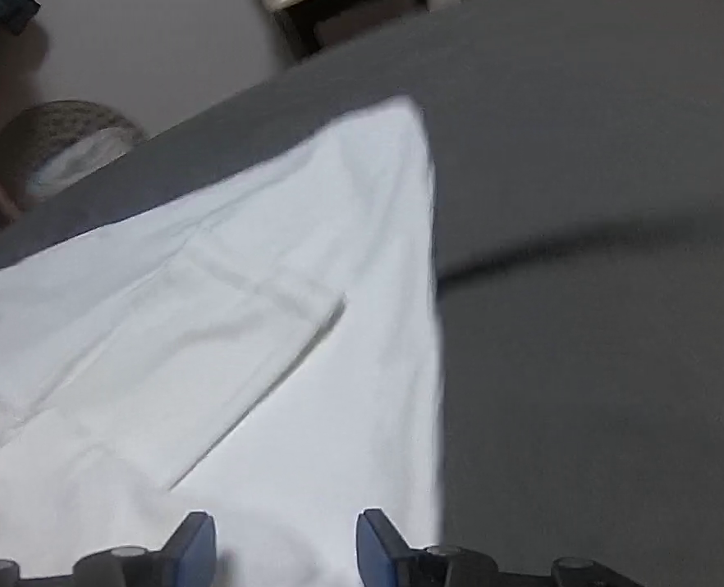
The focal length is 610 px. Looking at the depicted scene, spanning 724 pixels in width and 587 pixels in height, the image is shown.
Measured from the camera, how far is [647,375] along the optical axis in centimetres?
20.6

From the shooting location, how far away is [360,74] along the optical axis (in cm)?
46.3

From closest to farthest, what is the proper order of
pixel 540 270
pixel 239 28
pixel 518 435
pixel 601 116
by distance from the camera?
1. pixel 518 435
2. pixel 540 270
3. pixel 601 116
4. pixel 239 28

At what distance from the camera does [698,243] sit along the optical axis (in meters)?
0.240

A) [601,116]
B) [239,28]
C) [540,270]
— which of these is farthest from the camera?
[239,28]

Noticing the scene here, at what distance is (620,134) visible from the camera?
1.015ft

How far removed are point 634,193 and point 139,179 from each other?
36.3 centimetres

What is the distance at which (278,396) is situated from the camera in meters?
0.203

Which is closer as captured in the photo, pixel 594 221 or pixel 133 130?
pixel 594 221

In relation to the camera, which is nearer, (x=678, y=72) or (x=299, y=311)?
(x=299, y=311)

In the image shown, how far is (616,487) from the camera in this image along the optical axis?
0.595ft

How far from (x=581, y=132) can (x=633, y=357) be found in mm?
157

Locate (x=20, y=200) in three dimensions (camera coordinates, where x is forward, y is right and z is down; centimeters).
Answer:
(137.2, -85.9, -26.6)

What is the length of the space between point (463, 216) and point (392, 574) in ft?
0.732

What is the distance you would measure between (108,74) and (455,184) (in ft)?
4.503

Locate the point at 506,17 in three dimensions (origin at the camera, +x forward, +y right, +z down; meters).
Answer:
(0.466, 0.126, -0.234)

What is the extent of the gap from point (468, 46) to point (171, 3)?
1161mm

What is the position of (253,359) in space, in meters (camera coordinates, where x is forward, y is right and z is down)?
(0.215, -0.039, 0.024)

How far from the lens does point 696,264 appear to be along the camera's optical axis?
0.233 metres

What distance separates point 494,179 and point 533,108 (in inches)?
2.94

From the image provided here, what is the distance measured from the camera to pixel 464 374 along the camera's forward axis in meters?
0.236

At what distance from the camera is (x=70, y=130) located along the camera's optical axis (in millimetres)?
1431

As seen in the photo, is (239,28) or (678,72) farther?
(239,28)
